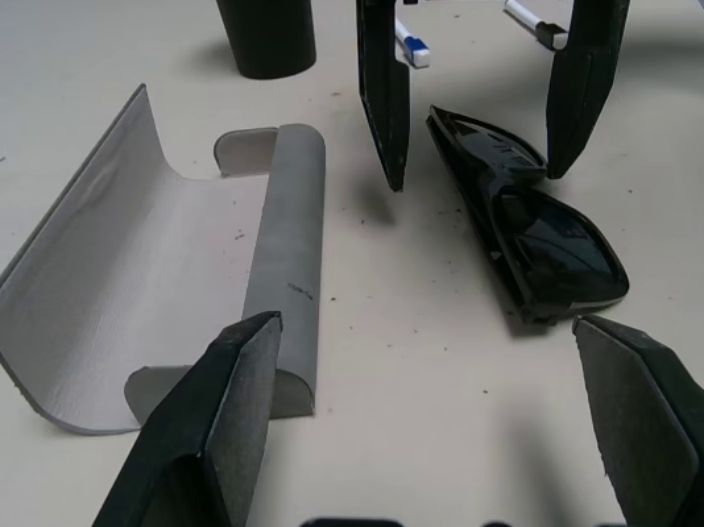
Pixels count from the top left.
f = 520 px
* **sensor-to-black sunglasses @ (535,225) distance (centimetres):** 20.0
* **depth reading for the spot at (535,405) (centimetres):** 15.9
* **the spot at (667,428) to the black sunglasses @ (535,225) straight line (centimetres):** 13.2
* **more distant of the spot at (615,235) / the spot at (203,368):** spot at (615,235)
* **front-most of the spot at (667,428), the spot at (659,266):** spot at (667,428)
* **camera range to the spot at (608,415) (centimetres):** 9.8
* **measured depth of the spot at (144,74) (centimetres):** 42.8
